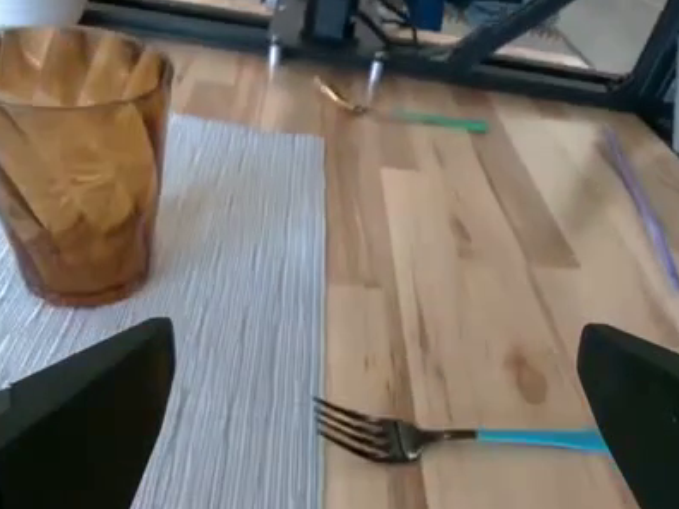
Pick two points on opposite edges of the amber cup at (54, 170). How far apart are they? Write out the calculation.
Real size ≈ 13.1 cm
Opposite edges: (54, 28), (54, 302)
Apparent size = 302 - 28 = 274 px
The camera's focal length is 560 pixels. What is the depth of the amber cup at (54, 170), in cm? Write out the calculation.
Depth = focal length · real size / apparent size = 560 · 13.1 / 274 = 26.8 cm
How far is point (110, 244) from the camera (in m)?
0.258
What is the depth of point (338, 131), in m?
0.478
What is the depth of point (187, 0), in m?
0.632
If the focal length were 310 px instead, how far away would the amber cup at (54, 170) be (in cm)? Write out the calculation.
Depth = focal length · real size / apparent size = 310 · 13.1 / 274 = 14.8 cm
